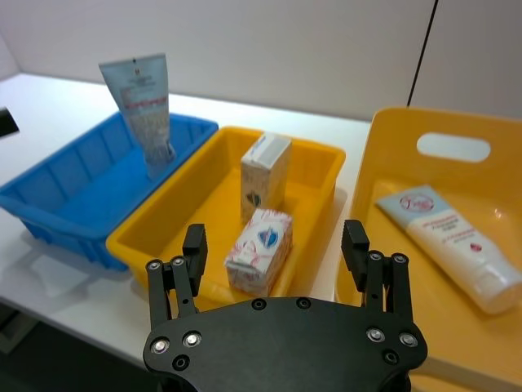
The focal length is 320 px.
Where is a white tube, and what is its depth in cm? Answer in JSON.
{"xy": [468, 256], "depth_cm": 30.7}
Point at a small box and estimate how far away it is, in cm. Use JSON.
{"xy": [259, 252], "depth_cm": 24.2}
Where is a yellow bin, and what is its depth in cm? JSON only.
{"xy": [474, 346], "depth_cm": 28.1}
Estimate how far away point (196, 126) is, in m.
0.465
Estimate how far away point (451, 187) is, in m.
0.408
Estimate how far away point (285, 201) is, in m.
0.428
